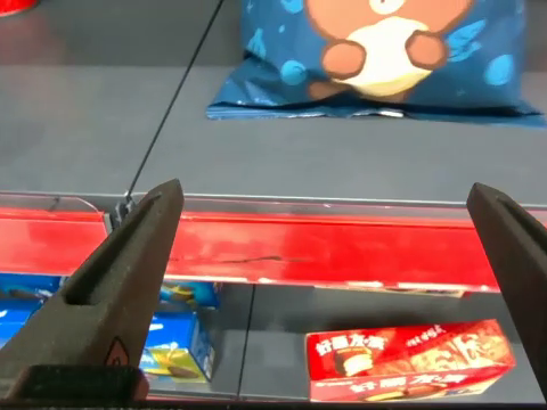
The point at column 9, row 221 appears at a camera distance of 0.216 metres.
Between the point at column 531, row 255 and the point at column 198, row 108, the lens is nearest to the point at column 531, row 255.
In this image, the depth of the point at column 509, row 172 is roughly 0.200 metres.
